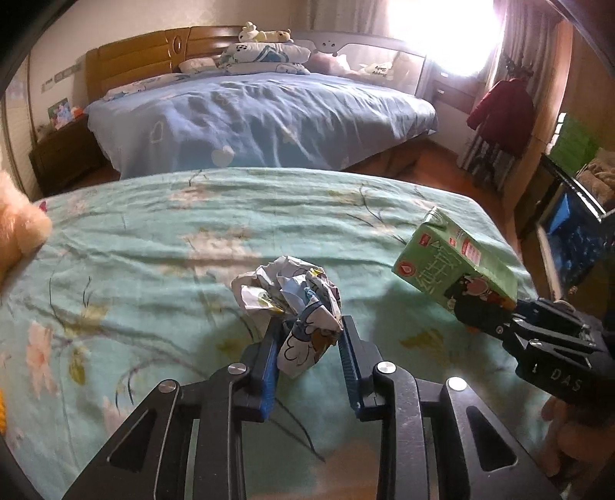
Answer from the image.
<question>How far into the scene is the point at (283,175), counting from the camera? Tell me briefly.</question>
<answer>Estimated at 23 centimeters.</answer>
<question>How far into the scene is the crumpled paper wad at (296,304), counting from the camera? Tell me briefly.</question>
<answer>Estimated at 11 centimeters.</answer>
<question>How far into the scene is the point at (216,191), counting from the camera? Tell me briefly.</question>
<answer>Estimated at 20 centimeters.</answer>
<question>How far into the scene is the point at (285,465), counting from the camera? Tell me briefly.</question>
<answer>Estimated at 8 centimeters.</answer>
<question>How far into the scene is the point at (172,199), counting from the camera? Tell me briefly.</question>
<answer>Estimated at 19 centimeters.</answer>
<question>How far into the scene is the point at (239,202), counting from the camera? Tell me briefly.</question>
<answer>Estimated at 19 centimeters.</answer>
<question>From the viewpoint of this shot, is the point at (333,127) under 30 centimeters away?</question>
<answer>No.</answer>
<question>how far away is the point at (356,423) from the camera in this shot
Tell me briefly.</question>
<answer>The depth is 9 centimeters.</answer>
